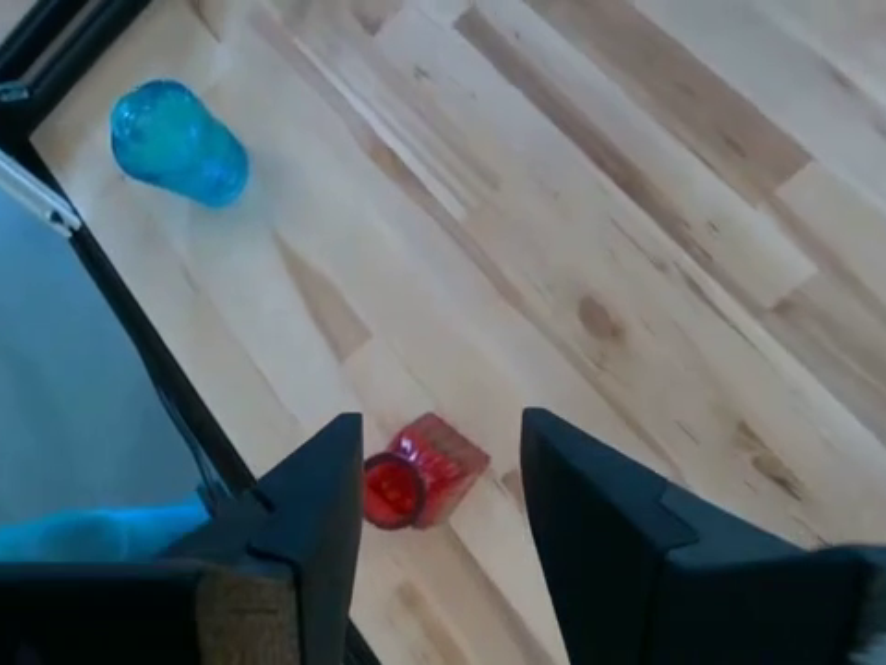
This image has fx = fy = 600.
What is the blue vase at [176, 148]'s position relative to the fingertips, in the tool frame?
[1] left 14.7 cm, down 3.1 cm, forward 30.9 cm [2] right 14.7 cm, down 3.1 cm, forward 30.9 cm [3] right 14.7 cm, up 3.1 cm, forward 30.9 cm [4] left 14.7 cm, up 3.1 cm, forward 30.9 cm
4
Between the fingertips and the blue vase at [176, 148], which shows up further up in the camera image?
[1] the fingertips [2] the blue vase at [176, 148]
2
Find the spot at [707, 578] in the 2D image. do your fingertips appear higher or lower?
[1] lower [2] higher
2
